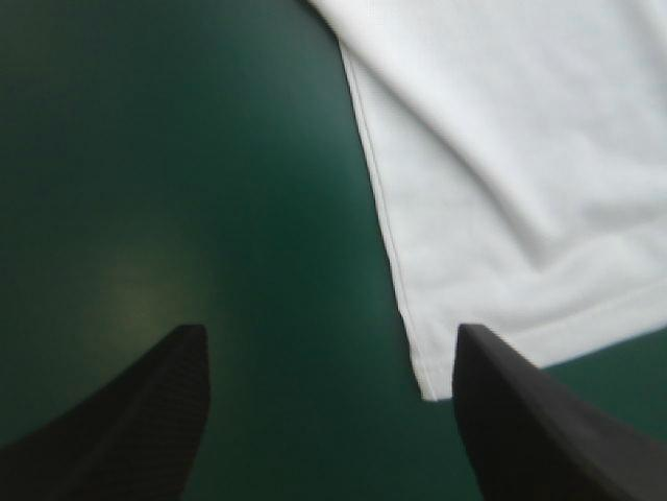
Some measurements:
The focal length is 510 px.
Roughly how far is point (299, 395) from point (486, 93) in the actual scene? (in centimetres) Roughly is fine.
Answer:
About 17 cm, straight-line.
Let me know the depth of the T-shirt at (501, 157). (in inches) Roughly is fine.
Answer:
The T-shirt at (501, 157) sits about 9 in away.
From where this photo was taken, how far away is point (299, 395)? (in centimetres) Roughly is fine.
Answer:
Its depth is about 25 cm.
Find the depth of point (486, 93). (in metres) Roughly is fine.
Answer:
The depth is 0.23 m.
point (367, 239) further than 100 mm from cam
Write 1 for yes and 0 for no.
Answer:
1
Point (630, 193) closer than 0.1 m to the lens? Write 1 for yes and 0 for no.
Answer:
0
